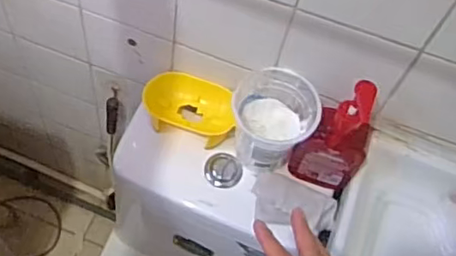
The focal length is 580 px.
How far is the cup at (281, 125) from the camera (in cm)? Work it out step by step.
Endpoints: (275, 66), (275, 170)
True span ≈ 15.0 cm
Span in the image = 170 − 66 = 104 px
Depth = focal length × true span / span in the image = 580 × 15.0 / 104 = 83.7 cm
